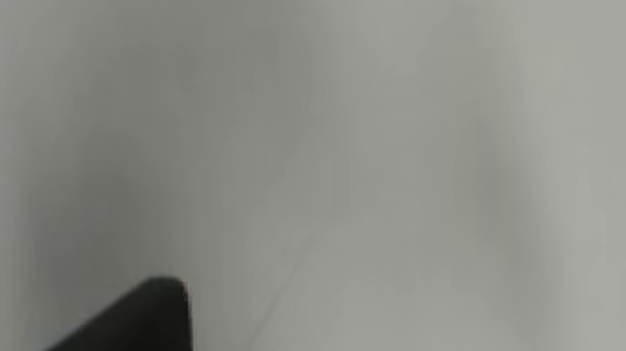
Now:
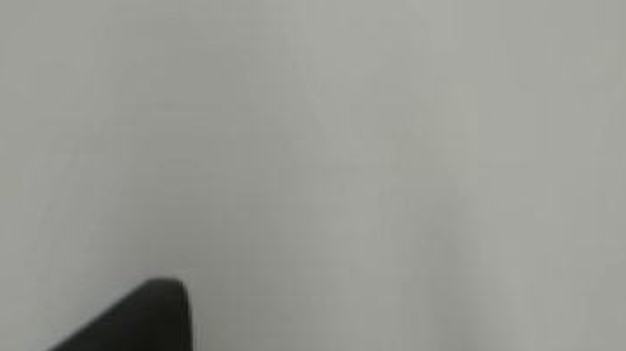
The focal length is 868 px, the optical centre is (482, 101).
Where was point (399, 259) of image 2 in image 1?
[382, 107]
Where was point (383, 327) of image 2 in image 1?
[366, 192]
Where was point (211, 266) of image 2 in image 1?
[151, 116]
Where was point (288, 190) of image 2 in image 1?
[236, 14]
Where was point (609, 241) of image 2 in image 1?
out of view
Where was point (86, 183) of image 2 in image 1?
out of view
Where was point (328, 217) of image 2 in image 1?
[290, 51]
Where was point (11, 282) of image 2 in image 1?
out of view
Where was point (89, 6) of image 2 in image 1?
out of view
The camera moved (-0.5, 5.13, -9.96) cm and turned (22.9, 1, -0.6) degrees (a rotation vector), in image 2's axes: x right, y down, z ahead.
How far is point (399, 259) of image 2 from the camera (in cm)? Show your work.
In image 1: (382, 107)
Lens distortion: small
Without the rotation = (382, 107) rotated by (-22.9, -1, 0.6) degrees = (355, 474)
Disparity in y = 474 - 259 = 215 px
Pixels from centre = 474 - 101 = 373 px
Depth = (focal length × move down - pixels from centre × move ahead) / disparity = (868 × 5.13 - 373 × (-9.96)) / 215 = (4452.84 - (-3715.08)) / 215 = 8167.92 / 215 = 38.0 cm
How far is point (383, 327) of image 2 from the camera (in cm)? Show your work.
In image 1: (366, 192)
Lens distortion: small
Without the rotation = (366, 192) rotated by (-22.9, -1, 0.6) degrees = (330, 579)
Disparity in y = 579 - 327 = 252 px
Pixels from centre = 579 - 101 = 478 px
Depth = (focal length × move down - pixels from centre × move ahead) / disparity = (868 × 5.13 - 478 × (-9.96)) / 252 = (4452.84 - (-4760.88)) / 252 = 9213.72 / 252 = 36.6 cm
